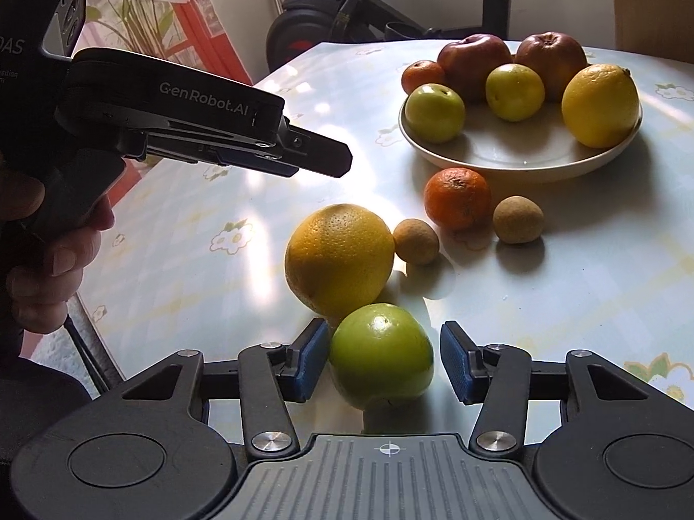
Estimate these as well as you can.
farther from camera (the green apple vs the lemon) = the lemon
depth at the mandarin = 213 mm
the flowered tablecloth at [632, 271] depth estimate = 176 mm
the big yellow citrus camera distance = 181 mm
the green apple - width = 35 mm
